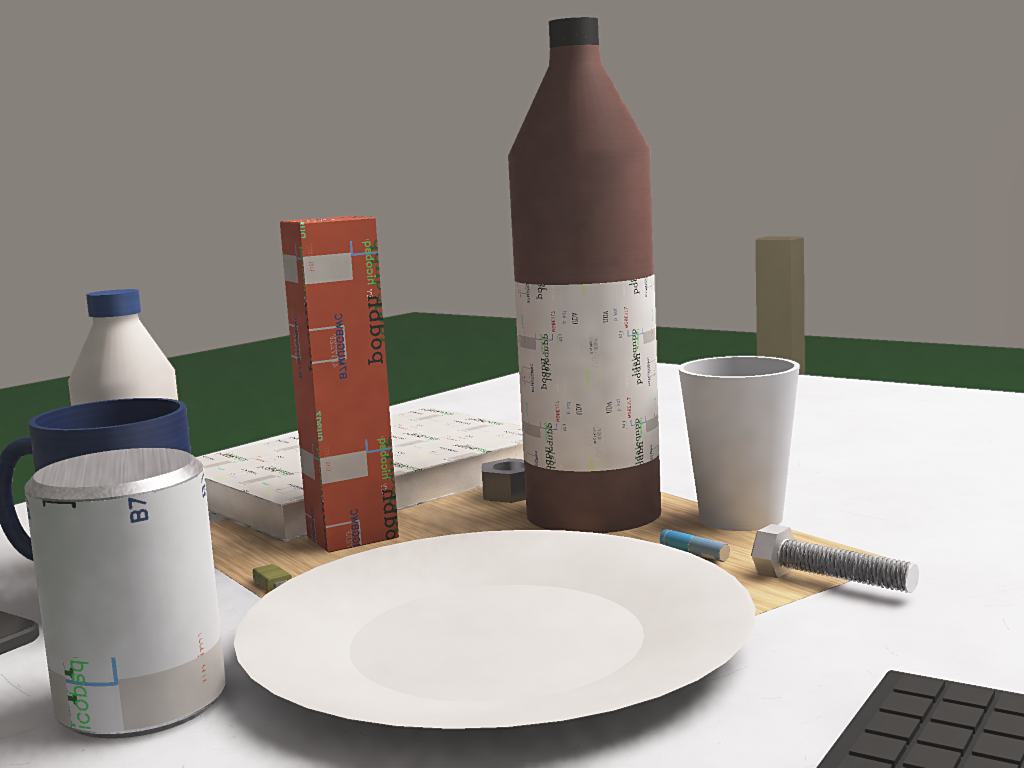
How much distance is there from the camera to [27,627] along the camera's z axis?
620 millimetres

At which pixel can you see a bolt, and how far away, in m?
(828, 561), 0.633 m

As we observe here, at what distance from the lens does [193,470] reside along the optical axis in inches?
20.42

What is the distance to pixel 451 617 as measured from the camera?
613 mm

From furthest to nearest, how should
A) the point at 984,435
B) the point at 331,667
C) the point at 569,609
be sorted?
1. the point at 984,435
2. the point at 569,609
3. the point at 331,667

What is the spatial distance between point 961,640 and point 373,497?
13.84 inches

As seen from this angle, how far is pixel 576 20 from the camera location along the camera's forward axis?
2.359 feet

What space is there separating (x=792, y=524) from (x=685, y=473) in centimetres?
14.0

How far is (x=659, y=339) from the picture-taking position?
554.8 centimetres

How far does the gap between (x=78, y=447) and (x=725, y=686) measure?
343 millimetres

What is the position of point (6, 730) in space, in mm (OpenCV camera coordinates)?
(-219, 150, 524)

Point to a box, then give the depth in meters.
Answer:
(340, 380), 0.726 meters

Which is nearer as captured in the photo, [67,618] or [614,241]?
[67,618]

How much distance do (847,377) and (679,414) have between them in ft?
11.608

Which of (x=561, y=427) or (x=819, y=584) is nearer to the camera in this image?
(x=819, y=584)

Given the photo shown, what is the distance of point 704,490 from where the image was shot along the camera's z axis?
29.34 inches

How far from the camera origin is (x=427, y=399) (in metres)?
1.198

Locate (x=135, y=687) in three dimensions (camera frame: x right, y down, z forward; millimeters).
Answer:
(-157, 126, 504)

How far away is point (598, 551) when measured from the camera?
0.671 metres
